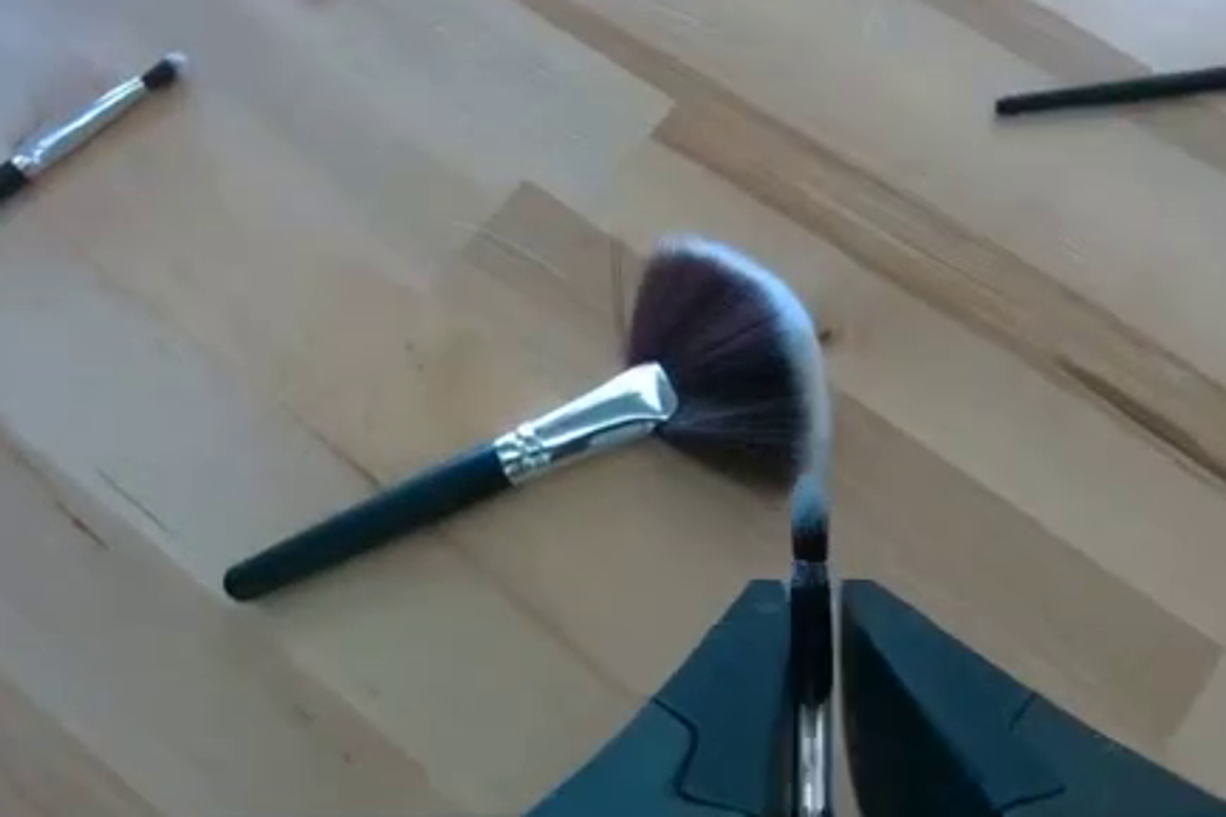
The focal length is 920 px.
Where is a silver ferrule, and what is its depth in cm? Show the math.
Location: (622, 408)
Edges: (503, 469), (670, 386)
Apparent size = √((670 − 503)² + (469 − 386)²) = 186 px
Actual size ≈ 4.6 cm
Depth = focal length × actual size / apparent size = 920 × 4.6 / 186 = 22.8 cm
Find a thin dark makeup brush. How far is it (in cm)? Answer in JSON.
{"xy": [40, 154], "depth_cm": 25.5}
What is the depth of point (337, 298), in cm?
24.5
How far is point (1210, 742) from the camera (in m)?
0.216
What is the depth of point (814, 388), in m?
0.233
